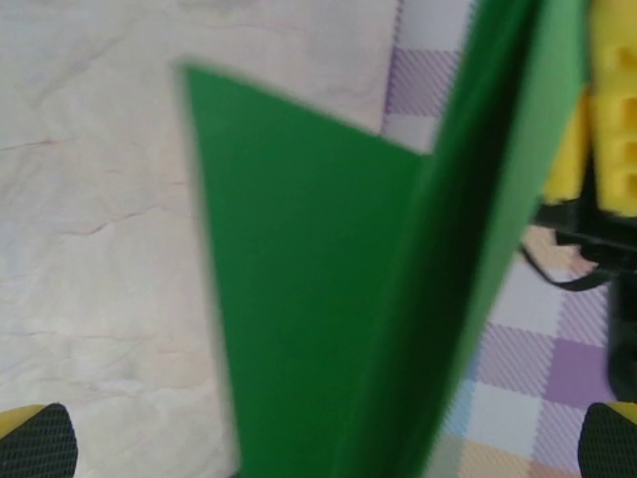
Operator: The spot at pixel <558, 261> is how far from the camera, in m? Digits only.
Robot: 0.633
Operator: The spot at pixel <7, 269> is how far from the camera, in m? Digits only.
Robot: 0.231
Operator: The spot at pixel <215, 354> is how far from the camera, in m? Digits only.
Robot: 0.401
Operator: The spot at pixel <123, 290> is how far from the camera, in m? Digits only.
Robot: 0.300
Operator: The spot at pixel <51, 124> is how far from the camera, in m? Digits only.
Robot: 0.238
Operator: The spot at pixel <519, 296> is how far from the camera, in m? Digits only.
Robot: 0.660
